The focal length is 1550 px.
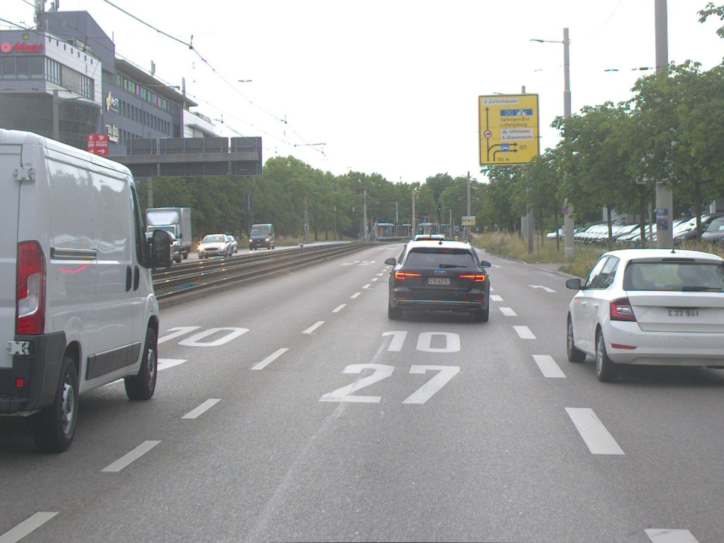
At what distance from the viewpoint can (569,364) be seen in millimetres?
18988

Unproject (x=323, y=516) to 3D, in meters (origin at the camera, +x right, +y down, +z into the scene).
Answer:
(-0.22, 1.39, 8.86)

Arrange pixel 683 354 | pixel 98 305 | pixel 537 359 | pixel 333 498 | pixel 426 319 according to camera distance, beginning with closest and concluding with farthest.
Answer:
pixel 333 498
pixel 98 305
pixel 683 354
pixel 537 359
pixel 426 319

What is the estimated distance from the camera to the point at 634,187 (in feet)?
153

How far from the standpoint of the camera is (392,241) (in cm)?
2619

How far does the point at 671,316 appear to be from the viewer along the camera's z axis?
1578 cm

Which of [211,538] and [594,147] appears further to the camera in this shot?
[594,147]

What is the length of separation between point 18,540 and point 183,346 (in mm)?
12627

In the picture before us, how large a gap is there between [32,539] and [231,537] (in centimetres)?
103

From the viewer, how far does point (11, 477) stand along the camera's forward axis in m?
9.85

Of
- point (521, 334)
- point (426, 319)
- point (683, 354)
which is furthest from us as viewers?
point (426, 319)

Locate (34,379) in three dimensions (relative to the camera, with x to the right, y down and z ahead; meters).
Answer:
(-2.00, 0.65, 9.49)

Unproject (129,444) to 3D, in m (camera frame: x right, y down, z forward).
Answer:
(-1.72, 1.27, 11.50)

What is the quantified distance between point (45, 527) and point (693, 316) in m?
9.03

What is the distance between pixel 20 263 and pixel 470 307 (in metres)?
17.1

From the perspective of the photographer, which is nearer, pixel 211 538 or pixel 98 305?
pixel 211 538

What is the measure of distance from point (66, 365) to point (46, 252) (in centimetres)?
109

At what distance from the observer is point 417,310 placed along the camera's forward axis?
26.7m

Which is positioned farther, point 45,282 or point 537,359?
point 537,359

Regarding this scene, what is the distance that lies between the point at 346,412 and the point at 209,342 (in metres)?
7.81

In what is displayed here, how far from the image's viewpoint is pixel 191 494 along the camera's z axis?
943 cm

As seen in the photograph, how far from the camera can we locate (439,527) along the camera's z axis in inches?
338

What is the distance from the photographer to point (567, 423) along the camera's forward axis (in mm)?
13408
